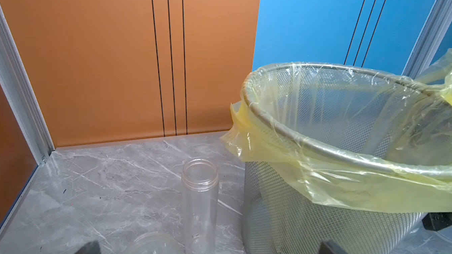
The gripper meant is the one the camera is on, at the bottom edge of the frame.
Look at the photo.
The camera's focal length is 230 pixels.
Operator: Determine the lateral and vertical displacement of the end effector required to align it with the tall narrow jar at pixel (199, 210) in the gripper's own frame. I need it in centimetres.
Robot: Left 1.9 cm, down 16.6 cm
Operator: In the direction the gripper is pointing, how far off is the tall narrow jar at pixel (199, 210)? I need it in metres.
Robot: Around 0.180 m
